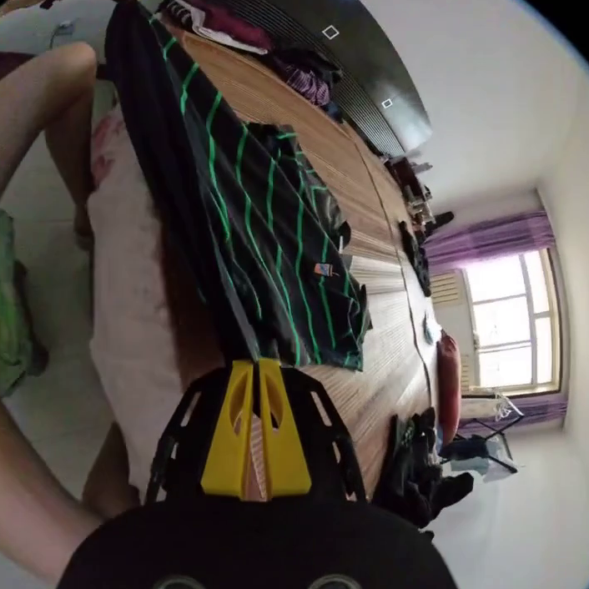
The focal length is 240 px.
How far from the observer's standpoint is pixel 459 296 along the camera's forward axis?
398.7cm

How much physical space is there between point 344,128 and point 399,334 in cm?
114.3

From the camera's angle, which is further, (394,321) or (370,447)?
(394,321)

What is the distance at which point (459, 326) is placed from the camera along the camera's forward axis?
397.2cm

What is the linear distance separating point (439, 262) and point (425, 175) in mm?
1932

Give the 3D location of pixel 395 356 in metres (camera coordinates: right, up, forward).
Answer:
(0.376, -0.215, 0.816)

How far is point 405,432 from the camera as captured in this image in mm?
700

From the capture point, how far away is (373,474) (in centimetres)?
49.5

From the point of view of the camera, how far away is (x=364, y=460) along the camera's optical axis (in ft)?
1.564

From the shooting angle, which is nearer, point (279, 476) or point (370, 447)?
point (279, 476)

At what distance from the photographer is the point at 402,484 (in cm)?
51.4

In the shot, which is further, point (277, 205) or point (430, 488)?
point (430, 488)

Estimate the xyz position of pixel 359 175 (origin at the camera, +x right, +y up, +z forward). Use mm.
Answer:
(325, 570, 1060)

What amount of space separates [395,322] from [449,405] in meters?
1.114

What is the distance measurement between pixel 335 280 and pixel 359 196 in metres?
0.655

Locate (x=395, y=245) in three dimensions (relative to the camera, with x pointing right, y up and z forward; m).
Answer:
(0.522, 0.259, 1.176)

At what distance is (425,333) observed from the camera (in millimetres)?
1359

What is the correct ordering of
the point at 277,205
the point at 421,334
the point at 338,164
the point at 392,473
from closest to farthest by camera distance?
the point at 277,205
the point at 392,473
the point at 338,164
the point at 421,334

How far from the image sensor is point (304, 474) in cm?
5.5

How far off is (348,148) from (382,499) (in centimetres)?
141.8

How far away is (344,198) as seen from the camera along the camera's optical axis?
2.599 feet

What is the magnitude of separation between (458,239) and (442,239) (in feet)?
1.004

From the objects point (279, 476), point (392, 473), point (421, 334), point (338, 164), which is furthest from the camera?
point (421, 334)
